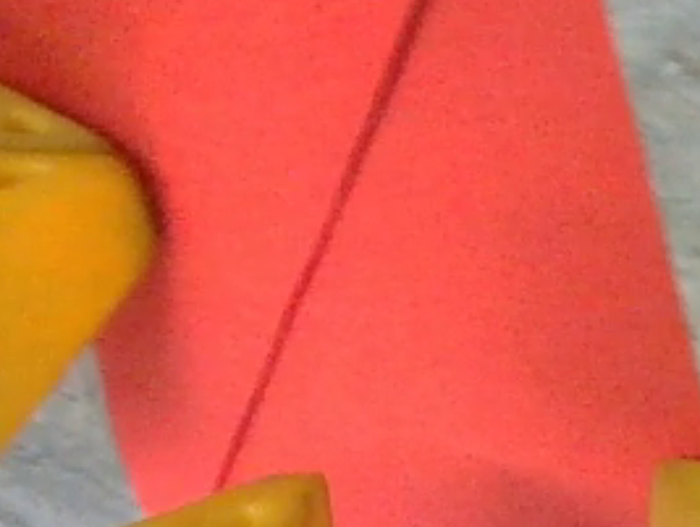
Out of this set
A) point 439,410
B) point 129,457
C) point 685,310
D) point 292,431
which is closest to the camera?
point 685,310

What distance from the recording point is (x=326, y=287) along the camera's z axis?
0.118m

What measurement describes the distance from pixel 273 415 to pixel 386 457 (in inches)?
0.74

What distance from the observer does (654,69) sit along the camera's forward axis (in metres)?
0.079

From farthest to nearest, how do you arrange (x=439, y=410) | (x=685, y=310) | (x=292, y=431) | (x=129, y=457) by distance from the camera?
(x=129, y=457)
(x=292, y=431)
(x=439, y=410)
(x=685, y=310)

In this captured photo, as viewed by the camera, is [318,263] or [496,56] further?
[318,263]

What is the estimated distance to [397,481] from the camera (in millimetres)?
124

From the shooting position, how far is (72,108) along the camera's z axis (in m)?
0.136

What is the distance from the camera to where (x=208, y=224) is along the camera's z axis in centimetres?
12.8

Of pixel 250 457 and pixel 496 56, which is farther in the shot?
pixel 250 457

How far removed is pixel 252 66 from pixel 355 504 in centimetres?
5.6

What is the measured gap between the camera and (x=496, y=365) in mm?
105

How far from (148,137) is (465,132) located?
0.049 metres

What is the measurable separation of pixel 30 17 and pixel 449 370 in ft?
0.232

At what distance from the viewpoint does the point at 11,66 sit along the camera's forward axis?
5.54 inches

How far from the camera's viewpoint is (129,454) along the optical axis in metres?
0.167

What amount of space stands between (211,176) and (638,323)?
5.5 centimetres

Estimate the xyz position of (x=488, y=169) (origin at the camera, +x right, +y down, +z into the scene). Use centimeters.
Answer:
(1.3, -0.9, 9.5)

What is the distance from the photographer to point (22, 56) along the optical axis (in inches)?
5.44

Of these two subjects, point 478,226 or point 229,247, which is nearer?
point 478,226

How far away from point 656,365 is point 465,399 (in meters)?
0.025

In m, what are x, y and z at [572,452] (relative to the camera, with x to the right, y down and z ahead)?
(0.022, 0.019, 0.104)

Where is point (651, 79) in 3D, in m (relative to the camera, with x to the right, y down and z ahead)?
(0.024, -0.015, 0.079)
